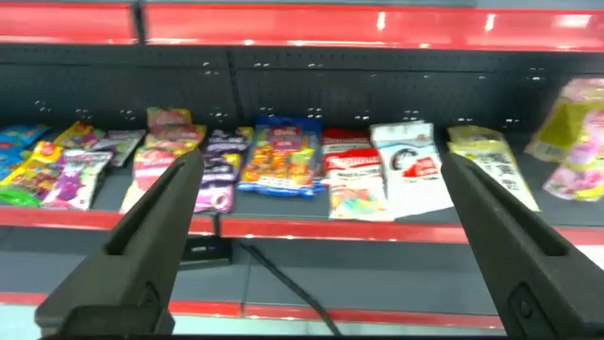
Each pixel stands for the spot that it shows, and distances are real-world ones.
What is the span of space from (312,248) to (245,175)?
441mm

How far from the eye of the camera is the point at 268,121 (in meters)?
0.766

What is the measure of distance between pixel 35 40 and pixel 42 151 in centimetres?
51.4

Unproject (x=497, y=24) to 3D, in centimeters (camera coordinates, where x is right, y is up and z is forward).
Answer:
(20.6, 15.8, 31.6)

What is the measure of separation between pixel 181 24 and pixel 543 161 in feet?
2.704

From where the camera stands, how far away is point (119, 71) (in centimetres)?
72.1

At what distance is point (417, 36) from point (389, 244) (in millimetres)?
784

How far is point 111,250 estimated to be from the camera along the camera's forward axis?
78 millimetres

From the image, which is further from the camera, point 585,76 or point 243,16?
point 585,76

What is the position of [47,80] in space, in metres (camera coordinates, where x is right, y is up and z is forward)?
(-0.607, 0.234, 0.748)

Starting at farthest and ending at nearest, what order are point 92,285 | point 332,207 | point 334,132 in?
1. point 334,132
2. point 332,207
3. point 92,285

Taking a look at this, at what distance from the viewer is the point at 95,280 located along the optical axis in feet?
0.226

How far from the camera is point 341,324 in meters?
0.935

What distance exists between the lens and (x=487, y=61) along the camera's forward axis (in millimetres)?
663

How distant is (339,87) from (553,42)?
0.444m

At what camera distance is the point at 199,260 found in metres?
0.946

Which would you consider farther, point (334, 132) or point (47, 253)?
point (47, 253)

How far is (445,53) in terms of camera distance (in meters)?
0.649

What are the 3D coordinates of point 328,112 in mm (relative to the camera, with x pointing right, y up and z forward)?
(75, 161, 777)

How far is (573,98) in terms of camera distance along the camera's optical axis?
62.9 centimetres

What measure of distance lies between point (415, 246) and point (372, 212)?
0.471m

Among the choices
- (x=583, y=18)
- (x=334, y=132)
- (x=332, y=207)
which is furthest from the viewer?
(x=334, y=132)
